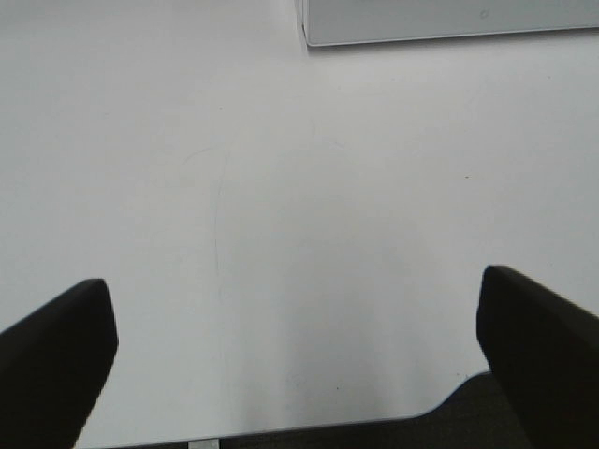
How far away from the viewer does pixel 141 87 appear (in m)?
0.47

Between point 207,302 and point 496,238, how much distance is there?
0.24 metres

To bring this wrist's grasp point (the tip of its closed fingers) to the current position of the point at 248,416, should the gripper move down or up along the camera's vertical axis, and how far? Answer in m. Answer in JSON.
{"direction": "down", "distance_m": 0.113}

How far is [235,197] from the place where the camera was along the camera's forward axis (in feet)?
1.32

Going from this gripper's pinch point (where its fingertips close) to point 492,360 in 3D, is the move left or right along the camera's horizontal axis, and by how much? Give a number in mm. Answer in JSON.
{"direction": "right", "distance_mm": 49}

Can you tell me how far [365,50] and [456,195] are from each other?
0.19m

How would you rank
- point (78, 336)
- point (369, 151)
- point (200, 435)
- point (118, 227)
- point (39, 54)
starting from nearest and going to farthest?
1. point (78, 336)
2. point (200, 435)
3. point (118, 227)
4. point (369, 151)
5. point (39, 54)

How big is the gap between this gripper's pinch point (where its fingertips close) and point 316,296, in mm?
241

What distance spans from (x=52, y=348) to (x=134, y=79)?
0.43 m

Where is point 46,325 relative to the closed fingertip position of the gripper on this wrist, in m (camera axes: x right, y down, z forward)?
(-0.050, -0.007, -0.028)

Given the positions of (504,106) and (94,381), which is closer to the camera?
(94,381)

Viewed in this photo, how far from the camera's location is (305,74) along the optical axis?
1.566 feet

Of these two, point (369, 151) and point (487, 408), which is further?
point (369, 151)

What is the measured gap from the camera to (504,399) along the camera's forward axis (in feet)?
1.05

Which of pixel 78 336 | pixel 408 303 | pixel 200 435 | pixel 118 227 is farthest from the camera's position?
pixel 118 227

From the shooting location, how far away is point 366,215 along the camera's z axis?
1.294ft

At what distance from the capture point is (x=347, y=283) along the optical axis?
0.36 m

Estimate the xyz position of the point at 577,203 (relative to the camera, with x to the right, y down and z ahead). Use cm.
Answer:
(23.9, 0.0, 39.8)

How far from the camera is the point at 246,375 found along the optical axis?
32.9cm

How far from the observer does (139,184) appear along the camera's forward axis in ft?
1.35

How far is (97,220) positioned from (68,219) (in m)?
0.02

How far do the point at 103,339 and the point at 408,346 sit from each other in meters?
0.27

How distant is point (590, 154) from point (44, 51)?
55.1 cm

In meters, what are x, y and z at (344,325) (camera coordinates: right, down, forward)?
(0.035, 0.091, 0.347)

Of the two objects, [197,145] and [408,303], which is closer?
[408,303]

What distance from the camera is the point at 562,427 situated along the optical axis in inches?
3.53

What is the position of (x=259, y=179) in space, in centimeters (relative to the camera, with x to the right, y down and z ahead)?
(-3.4, -2.2, 41.4)
